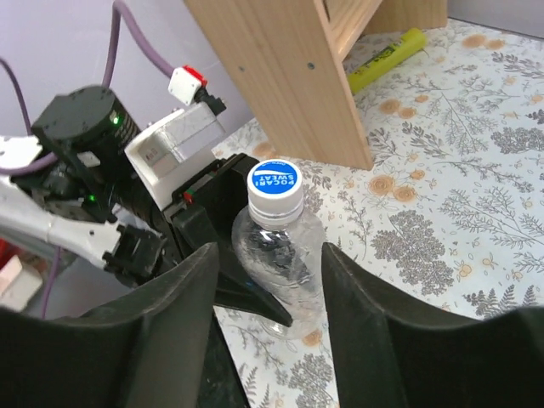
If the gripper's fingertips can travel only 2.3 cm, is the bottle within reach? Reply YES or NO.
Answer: NO
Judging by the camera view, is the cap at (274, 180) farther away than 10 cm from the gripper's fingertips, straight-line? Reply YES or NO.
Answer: NO
